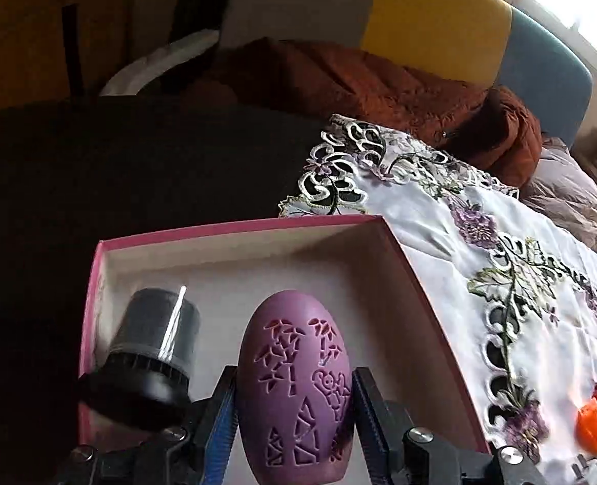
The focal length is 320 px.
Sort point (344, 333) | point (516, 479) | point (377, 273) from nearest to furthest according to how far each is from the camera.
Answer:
point (516, 479)
point (344, 333)
point (377, 273)

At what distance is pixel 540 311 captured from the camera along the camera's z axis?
231 mm

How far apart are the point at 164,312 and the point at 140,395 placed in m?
0.042

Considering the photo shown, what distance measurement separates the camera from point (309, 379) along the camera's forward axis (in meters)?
0.092

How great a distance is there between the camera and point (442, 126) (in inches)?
20.55

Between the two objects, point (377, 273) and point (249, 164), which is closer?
point (377, 273)

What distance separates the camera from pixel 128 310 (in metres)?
0.126

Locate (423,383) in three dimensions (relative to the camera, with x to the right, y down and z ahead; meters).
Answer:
(0.075, 0.081, 0.161)

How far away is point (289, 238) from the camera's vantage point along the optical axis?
20.1 centimetres

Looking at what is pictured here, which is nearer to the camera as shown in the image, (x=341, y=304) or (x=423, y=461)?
(x=423, y=461)

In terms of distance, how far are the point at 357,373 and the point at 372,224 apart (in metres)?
0.123

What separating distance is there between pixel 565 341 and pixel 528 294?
0.068m

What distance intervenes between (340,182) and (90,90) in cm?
103.5

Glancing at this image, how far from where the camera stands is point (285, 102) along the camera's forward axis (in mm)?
538

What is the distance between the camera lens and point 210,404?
86mm

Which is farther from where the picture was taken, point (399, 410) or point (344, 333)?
point (344, 333)

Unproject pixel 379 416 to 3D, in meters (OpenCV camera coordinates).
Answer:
(0.024, 0.050, 0.081)

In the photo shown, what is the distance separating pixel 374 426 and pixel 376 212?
8.06 inches

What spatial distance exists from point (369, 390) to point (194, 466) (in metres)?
0.060

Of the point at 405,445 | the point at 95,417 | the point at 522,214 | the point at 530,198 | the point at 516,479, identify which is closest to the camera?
the point at 516,479

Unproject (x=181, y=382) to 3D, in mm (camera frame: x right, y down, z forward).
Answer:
(-46, 53, 108)

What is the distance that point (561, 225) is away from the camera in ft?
1.519

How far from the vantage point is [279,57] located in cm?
57.5
